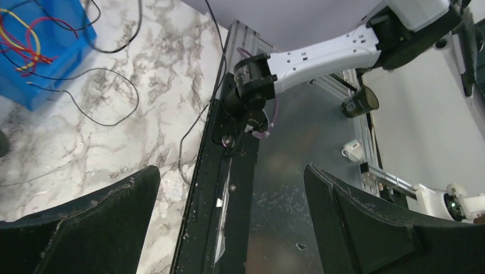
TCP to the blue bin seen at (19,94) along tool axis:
16.7 cm
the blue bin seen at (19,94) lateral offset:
Left: 28.0 cm
